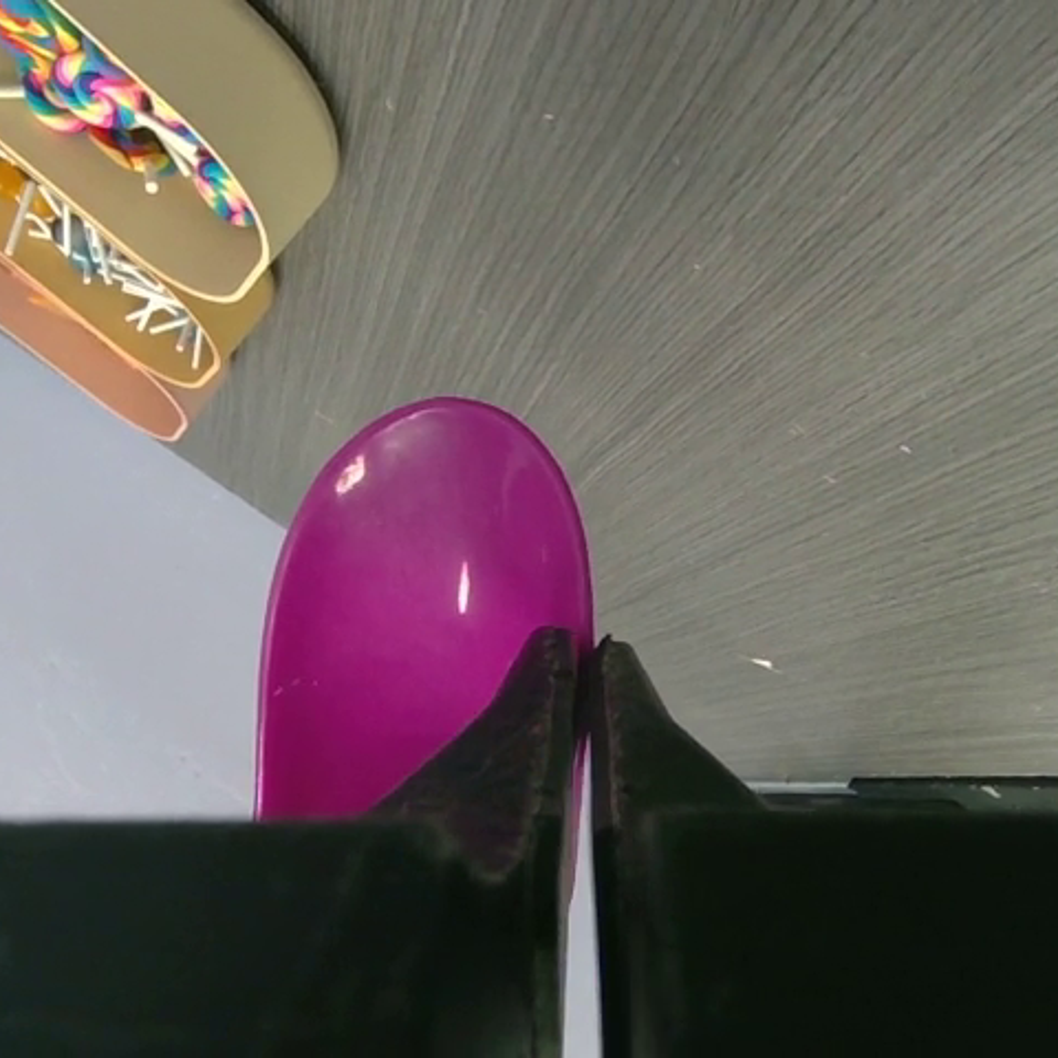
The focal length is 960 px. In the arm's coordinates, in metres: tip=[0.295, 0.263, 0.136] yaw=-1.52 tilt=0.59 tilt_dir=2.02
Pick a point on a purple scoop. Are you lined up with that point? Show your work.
Purple scoop: pixel (437, 545)
Spot straight below the gripper: (898, 179)
Offset right in the image ≈ -0.027 m
Offset up in the image ≈ 0.010 m (as if seen from straight overhead; perspective puts the point's pixel below the landing spot)
Image right, in the arm's axes = (cos(yaw), sin(yaw)) = (cos(-1.52), sin(-1.52)) = (0.051, -0.999)
Image up, in the arm's axes = (-sin(yaw), cos(yaw)) = (0.999, 0.051)
Move = offset right × image right + offset up × image up = -0.027 × (0.051, -0.999) + 0.010 × (0.999, 0.051) = (0.009, 0.027) m
New position = tip + move = (0.295, 0.263) + (0.009, 0.027) = (0.304, 0.290) m
Length of the move = √(0.009² + 0.027²) = 0.028 m
Lined up (within 0.02 m)? 0.028 ≥ 0.02, so no
